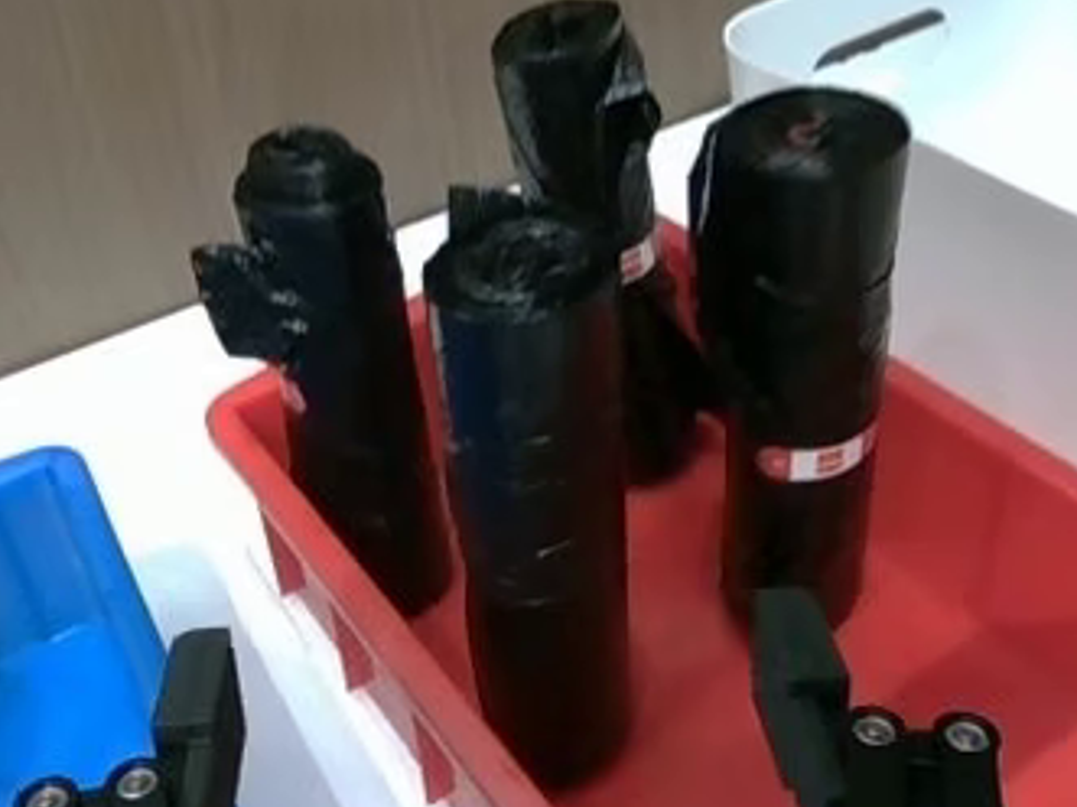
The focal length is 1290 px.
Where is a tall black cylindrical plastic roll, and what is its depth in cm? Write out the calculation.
Position in the image: (802, 167)
Endpoints: (703, 342), (884, 362)
Apparent size = sqrt((884 - 703)^2 + (362 - 342)^2) = 182 px
Actual size: about 4.6 cm
Depth = focal length * actual size / apparent size = 1290 * 4.6 / 182 = 32.6 cm
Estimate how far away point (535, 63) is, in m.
0.367
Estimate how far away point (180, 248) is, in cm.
56.3
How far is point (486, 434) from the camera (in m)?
0.280
